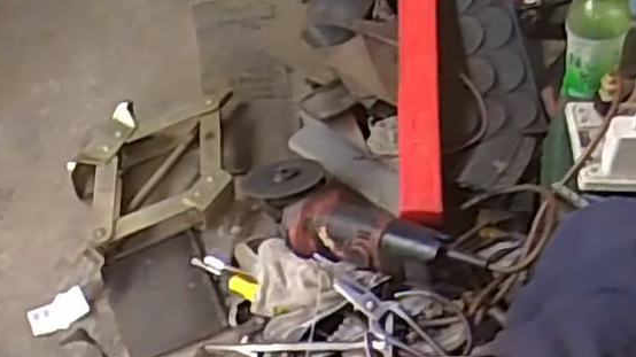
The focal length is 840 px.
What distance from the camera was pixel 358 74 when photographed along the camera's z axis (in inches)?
38.85

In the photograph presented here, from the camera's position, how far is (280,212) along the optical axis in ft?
2.995

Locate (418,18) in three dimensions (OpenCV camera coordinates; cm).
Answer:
(11.1, -17.6, 93.3)

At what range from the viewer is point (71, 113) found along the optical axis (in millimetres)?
1032

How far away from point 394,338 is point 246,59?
43.7 centimetres

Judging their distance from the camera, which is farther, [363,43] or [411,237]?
[363,43]

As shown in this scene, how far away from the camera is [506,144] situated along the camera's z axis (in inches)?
35.11

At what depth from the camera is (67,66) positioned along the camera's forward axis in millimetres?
1070

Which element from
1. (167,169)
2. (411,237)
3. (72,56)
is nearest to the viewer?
(411,237)

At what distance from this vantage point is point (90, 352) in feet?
2.846

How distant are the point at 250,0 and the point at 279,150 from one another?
10.12 inches

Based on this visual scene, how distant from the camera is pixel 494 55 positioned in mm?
946

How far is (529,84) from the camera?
0.927m

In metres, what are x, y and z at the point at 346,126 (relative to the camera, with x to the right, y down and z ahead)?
(0.032, -0.059, 0.967)

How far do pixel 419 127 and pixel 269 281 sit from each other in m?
0.224

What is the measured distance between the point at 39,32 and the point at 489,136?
0.597m

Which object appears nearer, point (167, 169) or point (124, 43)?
point (167, 169)

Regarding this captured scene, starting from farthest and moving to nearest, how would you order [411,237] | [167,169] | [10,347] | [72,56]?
[72,56] → [167,169] → [10,347] → [411,237]

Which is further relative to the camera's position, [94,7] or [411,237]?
[94,7]

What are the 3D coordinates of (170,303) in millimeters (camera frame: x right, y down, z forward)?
(-157, 133, 896)

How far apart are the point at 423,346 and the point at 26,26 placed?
671 mm

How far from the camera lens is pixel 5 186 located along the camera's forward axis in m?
0.988

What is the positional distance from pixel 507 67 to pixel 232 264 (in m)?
0.372
